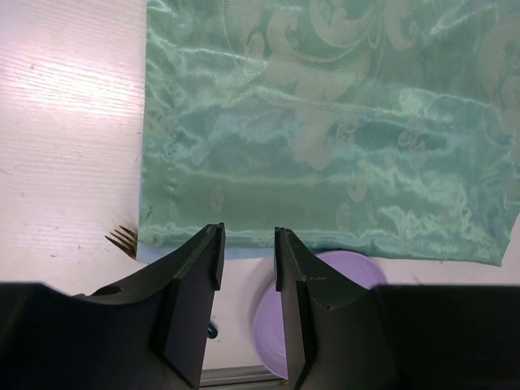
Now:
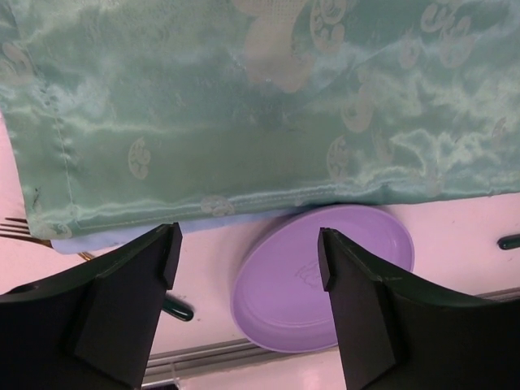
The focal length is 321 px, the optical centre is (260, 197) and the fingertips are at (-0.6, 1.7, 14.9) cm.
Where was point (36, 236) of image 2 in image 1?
[140, 241]
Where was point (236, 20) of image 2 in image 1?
[294, 123]
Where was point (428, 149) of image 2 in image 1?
[401, 220]
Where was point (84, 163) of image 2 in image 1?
[182, 195]
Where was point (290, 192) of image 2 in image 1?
[310, 236]
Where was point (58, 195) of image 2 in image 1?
[162, 214]
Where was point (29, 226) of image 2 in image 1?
[138, 234]
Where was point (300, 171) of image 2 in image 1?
[319, 222]
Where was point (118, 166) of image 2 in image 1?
[203, 200]
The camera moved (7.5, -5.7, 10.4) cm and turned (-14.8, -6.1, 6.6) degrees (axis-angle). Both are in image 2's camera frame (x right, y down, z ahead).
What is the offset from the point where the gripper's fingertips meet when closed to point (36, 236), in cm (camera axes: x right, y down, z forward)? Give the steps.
Match in image 1: (140, 241)
Lens distortion: small
Without the rotation = (140, 241) rotated by (14.8, 6.1, -6.6) degrees = (179, 169)
Disparity in x = 179 - 36 = 143 px
Pixels from centre = 179 - 260 = -81 px
Depth = (focal length * move right - pixels from centre * move ahead) / disparity = (321 * 7.5 - (-81) * 10.4) / 143 = (2407.5 - (-842.4)) / 143 = 3249.9 / 143 = 22.7 cm
Right of the camera ~ -16.1 cm
Down from the camera ~ 2.7 cm
From the fingertips = (right, down, depth) - fingertips = (-16.1, 2.7, 22.7) - (-0.6, 1.7, 14.9) = (-15.5, 1.0, 7.8) cm
Would closing now pinch that exact spot? no
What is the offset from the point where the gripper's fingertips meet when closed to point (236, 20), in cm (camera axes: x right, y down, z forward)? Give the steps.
Match in image 1: (294, 123)
Lens distortion: small
Without the rotation = (294, 123) rotated by (14.8, 6.1, -6.6) degrees = (320, 20)
Disparity in x = 320 - 236 = 84 px
Pixels from centre = 320 - 260 = 60 px
Depth = (focal length * move right - pixels from centre * move ahead) / disparity = (321 * 7.5 - 60 * 10.4) / 84 = (2407.5 - 624) / 84 = 1783.5 / 84 = 21.2 cm
Right of the camera ~ -1.6 cm
Down from the camera ~ -11.8 cm
From the fingertips = (right, down, depth) - fingertips = (-1.6, -11.8, 21.2) - (-0.6, 1.7, 14.9) = (-1.0, -13.5, 6.3) cm
Would closing now pinch that exact spot? no
